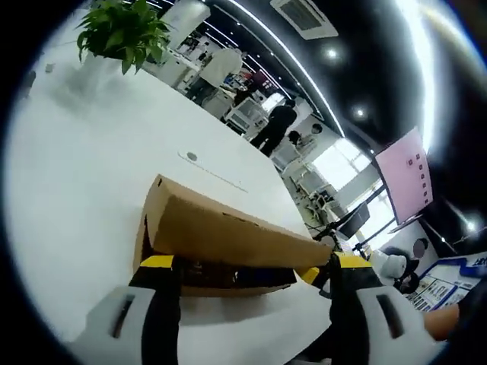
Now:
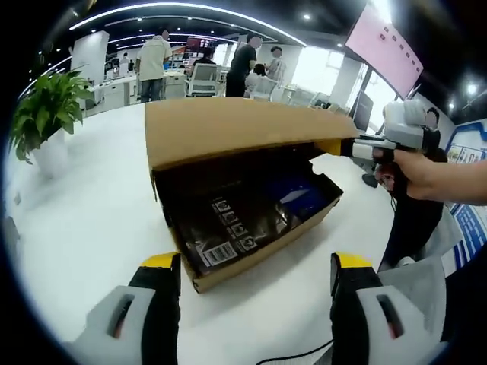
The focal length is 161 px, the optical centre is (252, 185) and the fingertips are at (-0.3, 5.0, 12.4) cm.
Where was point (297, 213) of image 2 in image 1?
[247, 278]
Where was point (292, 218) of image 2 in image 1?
[241, 280]
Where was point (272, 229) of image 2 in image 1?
[221, 278]
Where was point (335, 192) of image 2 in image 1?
[289, 280]
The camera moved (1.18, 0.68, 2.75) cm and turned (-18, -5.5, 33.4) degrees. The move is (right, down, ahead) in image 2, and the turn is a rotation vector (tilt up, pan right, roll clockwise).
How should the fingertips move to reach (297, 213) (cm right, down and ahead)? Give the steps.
In image 1: (247, 278)
Lens distortion: too large to triangulate
Depth by eye ≈ 24.9 cm
Right of the camera ≈ 7.1 cm
Down from the camera ≈ 4.5 cm
From the fingertips = (right, down, depth) - fingertips = (7.1, 4.5, 24.9) - (-0.3, 5.0, 12.4) = (7.4, -0.5, 12.5) cm
Between the fingers? no
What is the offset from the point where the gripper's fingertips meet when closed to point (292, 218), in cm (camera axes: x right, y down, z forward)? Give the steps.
In image 1: (241, 280)
Lens distortion: too large to triangulate
Depth by eye ≈ 23.8 cm
Right of the camera ≈ 6.1 cm
Down from the camera ≈ 5.1 cm
From the fingertips = (right, down, depth) - fingertips = (6.1, 5.1, 23.8) - (-0.3, 5.0, 12.4) = (6.4, 0.1, 11.4) cm
Between the fingers? no
